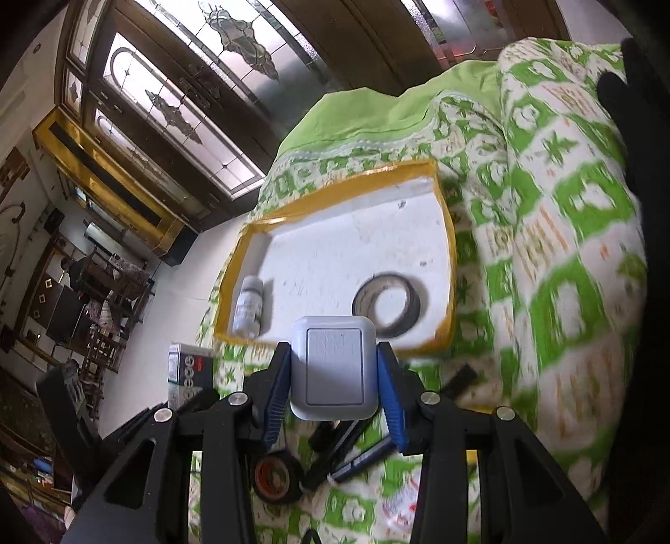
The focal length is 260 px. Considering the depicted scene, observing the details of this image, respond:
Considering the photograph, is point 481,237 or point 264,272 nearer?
point 481,237

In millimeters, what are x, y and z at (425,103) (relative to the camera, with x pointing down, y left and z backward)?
(-275, -140, -308)

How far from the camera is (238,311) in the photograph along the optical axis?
0.301 m

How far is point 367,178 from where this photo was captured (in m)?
0.272

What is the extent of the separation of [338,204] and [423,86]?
305 mm

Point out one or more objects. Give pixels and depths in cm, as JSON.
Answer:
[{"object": "white square charger", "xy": [333, 368], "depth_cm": 10.2}]

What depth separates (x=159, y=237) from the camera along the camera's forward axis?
94.39 inches

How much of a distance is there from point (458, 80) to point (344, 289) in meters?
0.383

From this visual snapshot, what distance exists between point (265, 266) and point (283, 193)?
0.423 feet

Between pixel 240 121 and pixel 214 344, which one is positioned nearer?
pixel 214 344

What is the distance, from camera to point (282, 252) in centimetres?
37.1

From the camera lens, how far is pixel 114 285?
7.363 feet

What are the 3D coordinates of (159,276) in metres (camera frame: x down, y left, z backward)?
(-0.064, 2.300, -2.833)

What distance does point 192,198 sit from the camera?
2.053 metres

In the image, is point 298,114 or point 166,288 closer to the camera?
point 298,114

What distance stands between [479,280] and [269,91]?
129.4 cm

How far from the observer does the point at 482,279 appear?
193mm

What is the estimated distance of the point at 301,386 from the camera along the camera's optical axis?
0.326 feet
